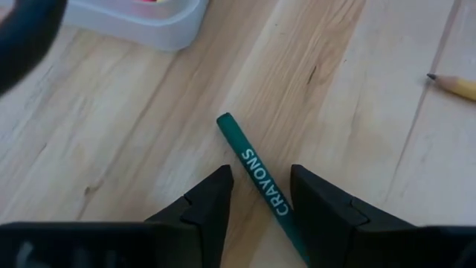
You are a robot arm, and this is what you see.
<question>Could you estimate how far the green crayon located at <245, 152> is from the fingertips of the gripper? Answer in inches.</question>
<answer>1 inch.</answer>
